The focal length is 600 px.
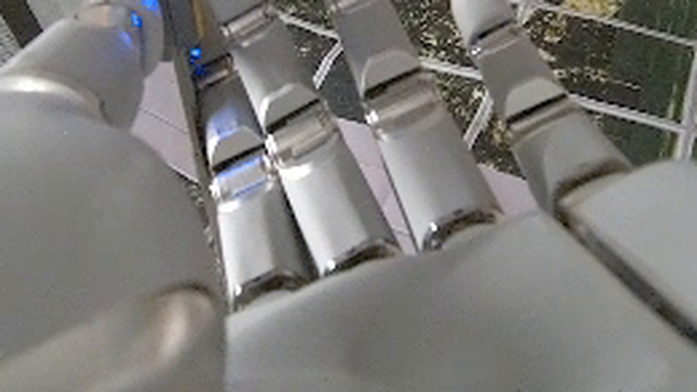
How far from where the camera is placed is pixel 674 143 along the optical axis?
66.8 centimetres

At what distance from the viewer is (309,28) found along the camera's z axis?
31.78 inches

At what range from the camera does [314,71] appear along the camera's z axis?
2.496ft

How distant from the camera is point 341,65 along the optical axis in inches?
30.01
